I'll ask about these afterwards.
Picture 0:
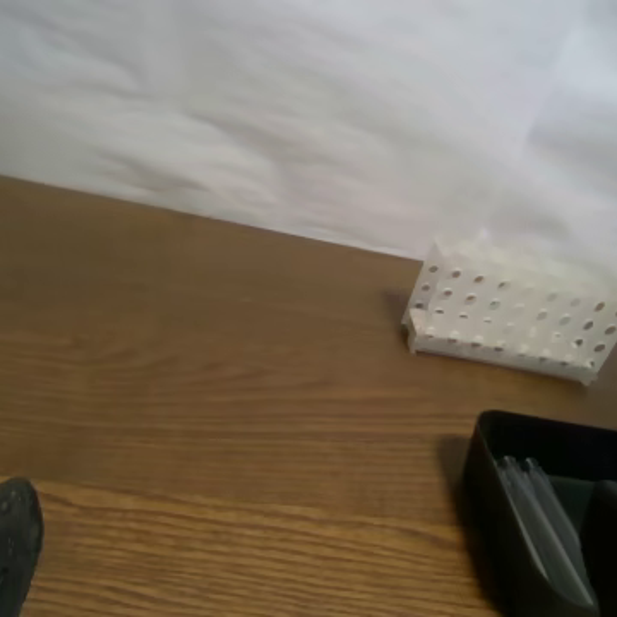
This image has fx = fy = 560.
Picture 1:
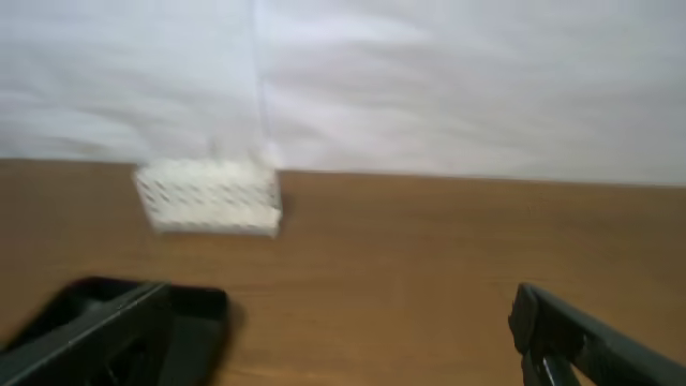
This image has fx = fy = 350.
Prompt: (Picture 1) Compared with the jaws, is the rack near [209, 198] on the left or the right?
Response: Left

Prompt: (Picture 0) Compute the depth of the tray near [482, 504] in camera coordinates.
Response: About 32.9 cm

